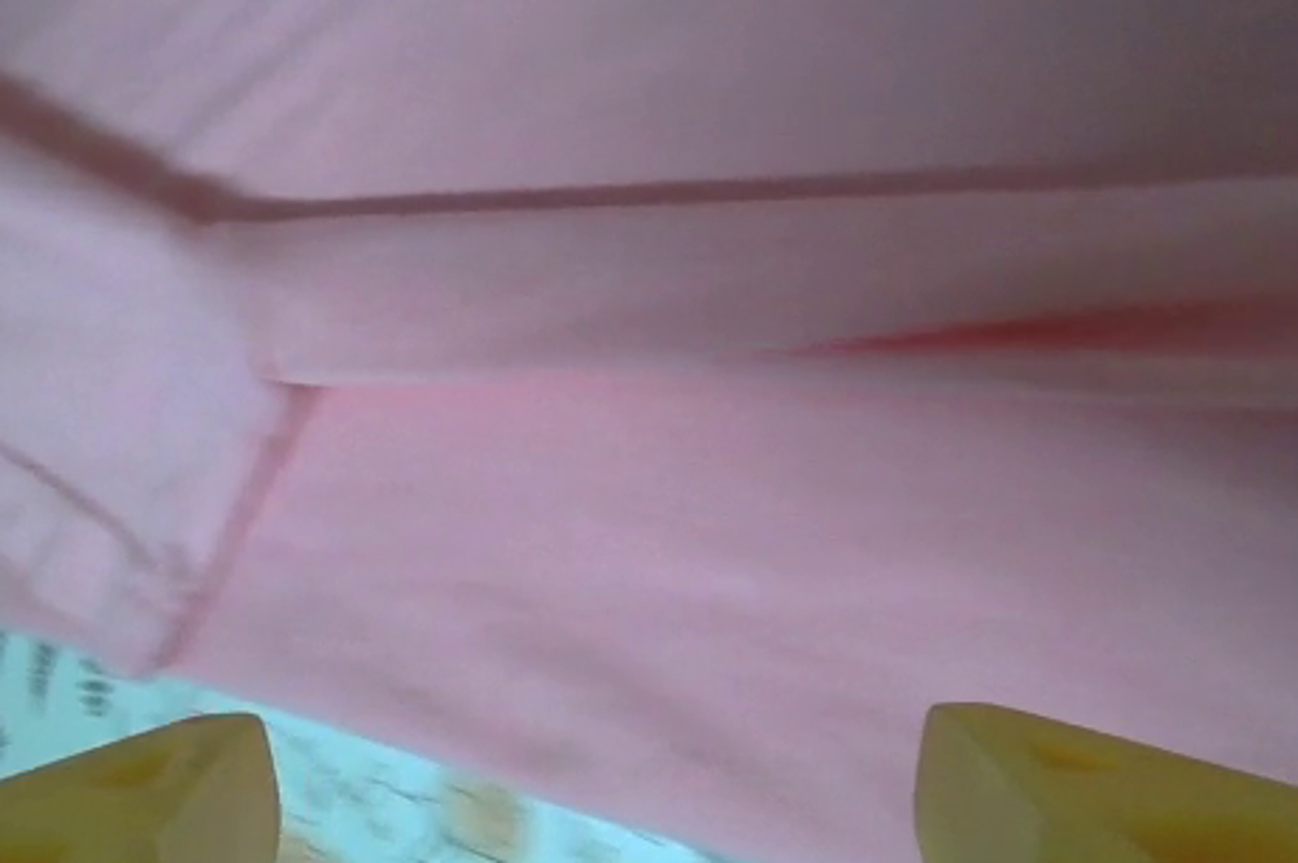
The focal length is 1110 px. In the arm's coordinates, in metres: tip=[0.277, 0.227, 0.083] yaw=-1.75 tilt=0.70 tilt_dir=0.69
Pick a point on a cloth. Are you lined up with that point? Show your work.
Cloth: pixel (478, 201)
Spot straight below the gripper: (864, 591)
Gap right in the image ≈ -0.062 m
Gap up in the image ≈ 0.059 m
Image right, in the arm's axes = (cos(yaw), sin(yaw)) = (cos(-1.75), sin(-1.75)) = (-0.178, -0.984)
Image up, in the arm's axes = (-sin(yaw), cos(yaw)) = (0.984, -0.178)
Move = gap right × image right + gap up × image up = -0.062 × (-0.178, -0.984) + 0.059 × (0.984, -0.178) = (0.069, 0.051) m
Target = tip + move = (0.277, 0.227) + (0.069, 0.051) = (0.346, 0.278) m
Distance to move = √(0.069² + 0.051²) = 0.086 m
Lined up (within 0.02 m)? 0.086 ≥ 0.02, so no
